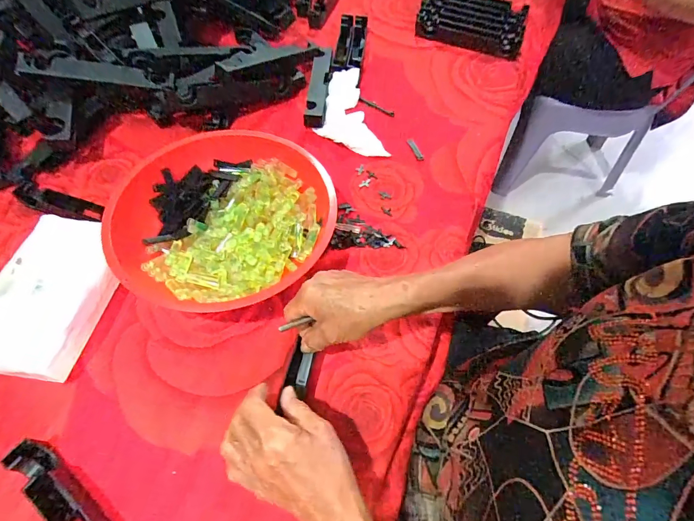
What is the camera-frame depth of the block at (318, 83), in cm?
62.6
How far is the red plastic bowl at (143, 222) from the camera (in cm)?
45.8
